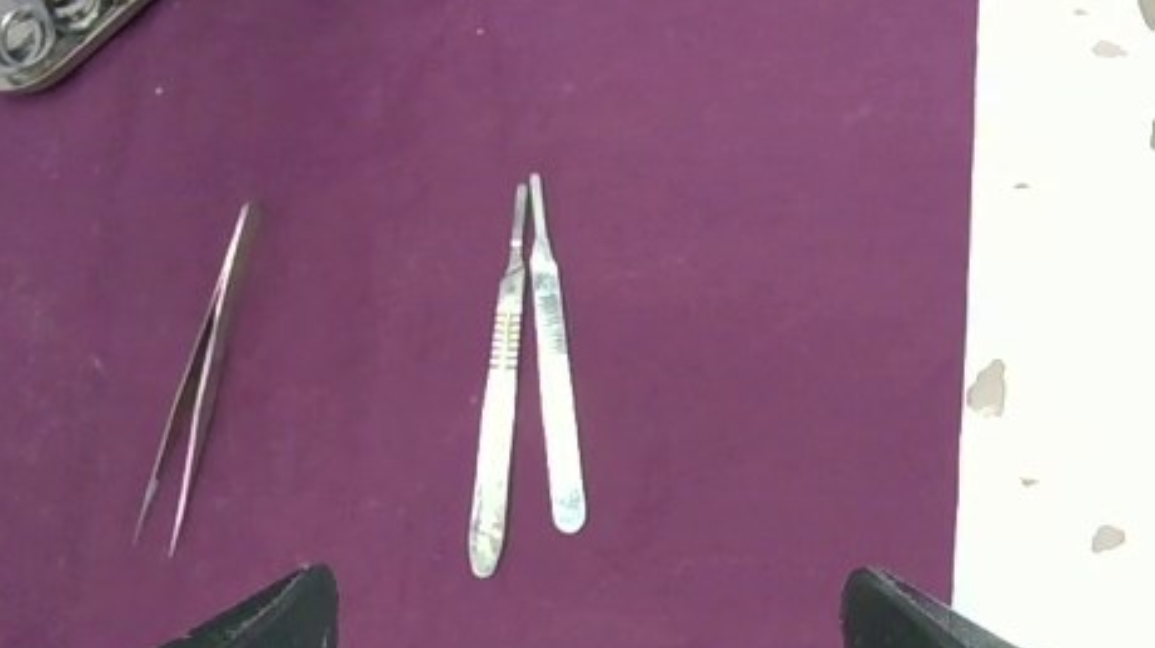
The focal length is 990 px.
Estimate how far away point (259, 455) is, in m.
0.354
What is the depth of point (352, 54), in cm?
36.2
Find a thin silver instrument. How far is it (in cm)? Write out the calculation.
Pixel: (490, 491)
Endpoints: (483, 576), (518, 186)
Size in pixels = √((518 − 483)² + (576 − 186)²) = 392 px
True size ≈ 13.5 cm
Depth = focal length × true size / size in pixels = 990 × 13.5 / 392 = 34.1 cm
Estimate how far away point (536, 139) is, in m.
0.344
